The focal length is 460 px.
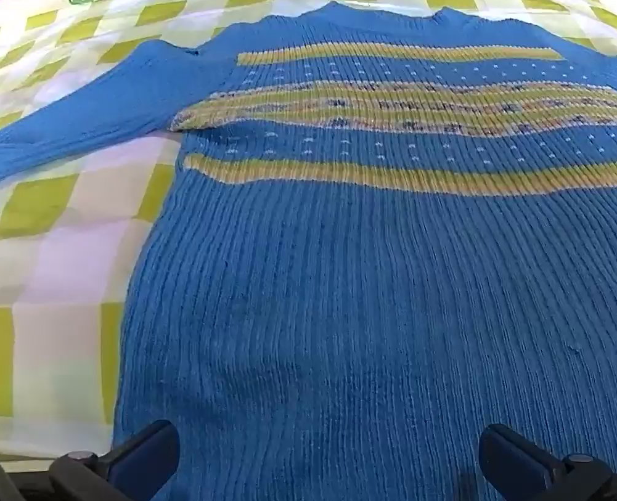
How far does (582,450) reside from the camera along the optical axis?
0.479ft

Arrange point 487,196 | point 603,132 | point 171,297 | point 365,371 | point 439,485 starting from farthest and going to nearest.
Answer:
1. point 603,132
2. point 487,196
3. point 171,297
4. point 365,371
5. point 439,485

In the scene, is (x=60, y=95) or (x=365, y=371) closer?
(x=365, y=371)

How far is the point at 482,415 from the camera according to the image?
0.524ft

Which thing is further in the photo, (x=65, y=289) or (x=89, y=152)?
(x=89, y=152)

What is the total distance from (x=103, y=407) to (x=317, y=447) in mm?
100

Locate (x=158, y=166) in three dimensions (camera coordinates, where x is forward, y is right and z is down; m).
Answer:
(0.276, -0.094, -0.054)

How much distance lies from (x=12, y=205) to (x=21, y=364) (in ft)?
0.431

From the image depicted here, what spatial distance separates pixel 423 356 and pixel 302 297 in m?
0.058

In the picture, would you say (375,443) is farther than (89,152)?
No

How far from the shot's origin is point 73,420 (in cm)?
18.2

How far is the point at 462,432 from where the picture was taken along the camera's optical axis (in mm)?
156

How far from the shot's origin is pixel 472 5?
1.464 ft

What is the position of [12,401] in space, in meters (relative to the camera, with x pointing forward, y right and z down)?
(0.186, -0.150, 0.069)

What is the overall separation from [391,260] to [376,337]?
0.043m

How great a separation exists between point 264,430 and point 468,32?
0.397 meters

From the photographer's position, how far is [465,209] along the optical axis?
23.9 cm

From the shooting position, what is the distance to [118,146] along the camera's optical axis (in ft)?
0.968

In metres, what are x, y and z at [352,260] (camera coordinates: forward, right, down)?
(0.213, 0.020, 0.004)

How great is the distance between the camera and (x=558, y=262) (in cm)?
20.8

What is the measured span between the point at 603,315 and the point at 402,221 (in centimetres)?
11.1

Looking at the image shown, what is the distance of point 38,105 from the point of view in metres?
0.361

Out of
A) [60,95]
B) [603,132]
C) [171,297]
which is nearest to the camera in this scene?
[171,297]
